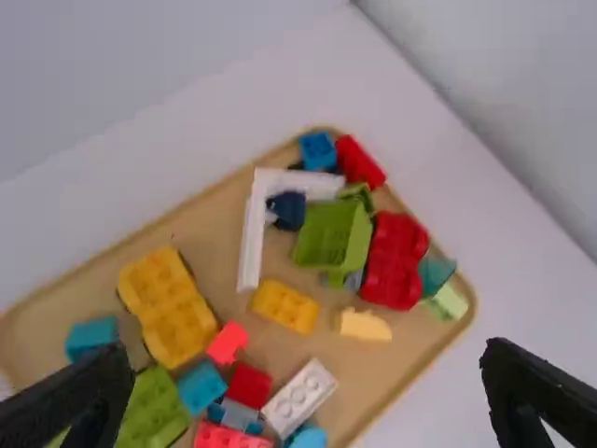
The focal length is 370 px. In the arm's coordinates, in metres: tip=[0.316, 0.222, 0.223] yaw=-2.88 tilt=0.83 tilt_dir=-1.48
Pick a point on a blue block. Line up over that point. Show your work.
Blue block: pixel (94, 333)
Where the gripper would land: (257, 363)
Gap right in the image ≈ -0.134 m
Gap up in the image ≈ 0.024 m
Image right, in the arm's axes = (cos(yaw), sin(yaw)) = (cos(-2.88), sin(-2.88)) = (-0.966, -0.259)
Image up, in the arm's axes = (-sin(yaw), cos(yaw)) = (0.259, -0.966)
Move = gap right × image right + gap up × image up = -0.134 × (-0.966, -0.259) + 0.024 × (0.259, -0.966) = (0.136, 0.012) m
Target = tip + move = (0.316, 0.222) + (0.136, 0.012) = (0.452, 0.234) m
Length of the move = √(0.136² + 0.012²) = 0.137 m
Lined up before moving (within 0.02 m)? 0.137 ≥ 0.02, so no
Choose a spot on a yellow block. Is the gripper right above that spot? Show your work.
Yellow block: pixel (281, 303)
Where the gripper would land: (257, 363)
Gap right in the image ≈ 0.018 m
Gap up in the image ≈ 0.051 m
Image right, in the arm's axes = (cos(yaw), sin(yaw)) = (cos(-2.88), sin(-2.88)) = (-0.966, -0.259)
Image up, in the arm's axes = (-sin(yaw), cos(yaw)) = (0.259, -0.966)
Move = gap right × image right + gap up × image up = 0.018 × (-0.966, -0.259) + 0.051 × (0.259, -0.966) = (-0.004, -0.054) m
Target = tip + move = (0.316, 0.222) + (-0.004, -0.054) = (0.312, 0.168) m
Length of the move = √((-0.004)² + (-0.054)²) = 0.054 m
Lined up (within 0.02 m)? 0.054 ≥ 0.02, so no
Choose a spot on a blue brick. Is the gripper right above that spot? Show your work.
Blue brick: pixel (318, 148)
Where the gripper would land: (257, 363)
Gap right in the image ≈ 0.053 m
Gap up in the image ≈ 0.208 m
Image right, in the arm's axes = (cos(yaw), sin(yaw)) = (cos(-2.88), sin(-2.88)) = (-0.966, -0.259)
Image up, in the arm's axes = (-sin(yaw), cos(yaw)) = (0.259, -0.966)
Move = gap right × image right + gap up × image up = 0.053 × (-0.966, -0.259) + 0.208 × (0.259, -0.966) = (0.003, -0.215) m
Target = tip + move = (0.316, 0.222) + (0.003, -0.215) = (0.319, 0.007) m
Length of the move = √(0.003² + (-0.215)²) = 0.215 m
Lined up (within 0.02 m)? 0.215 ≥ 0.02, so no
